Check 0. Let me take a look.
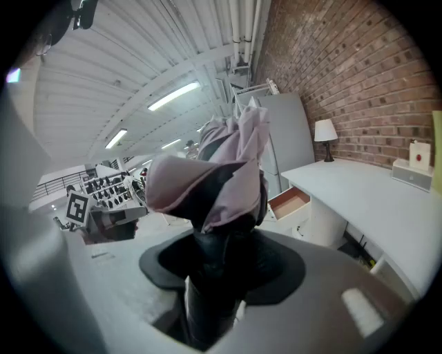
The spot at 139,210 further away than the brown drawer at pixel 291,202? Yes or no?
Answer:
no
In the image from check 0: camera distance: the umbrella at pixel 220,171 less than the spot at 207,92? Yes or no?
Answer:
yes
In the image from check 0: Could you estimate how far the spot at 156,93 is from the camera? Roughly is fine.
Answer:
1729 millimeters
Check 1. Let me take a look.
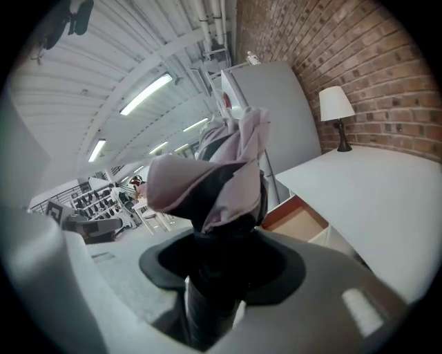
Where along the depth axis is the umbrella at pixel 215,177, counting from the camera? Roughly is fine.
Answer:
75 millimeters
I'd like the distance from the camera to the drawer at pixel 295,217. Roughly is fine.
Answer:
503 millimeters
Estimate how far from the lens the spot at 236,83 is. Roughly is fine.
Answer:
560 millimeters
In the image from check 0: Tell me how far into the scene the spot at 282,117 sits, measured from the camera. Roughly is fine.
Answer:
882 millimeters
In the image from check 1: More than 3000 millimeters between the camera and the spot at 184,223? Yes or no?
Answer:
no
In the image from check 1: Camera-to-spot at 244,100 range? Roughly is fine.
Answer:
593 millimeters
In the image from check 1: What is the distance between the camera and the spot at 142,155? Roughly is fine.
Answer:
3979 millimeters
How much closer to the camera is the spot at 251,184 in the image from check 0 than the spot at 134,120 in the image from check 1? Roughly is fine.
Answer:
2110 millimeters
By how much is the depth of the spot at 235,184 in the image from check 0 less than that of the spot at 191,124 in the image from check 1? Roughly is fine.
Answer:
4077 millimeters
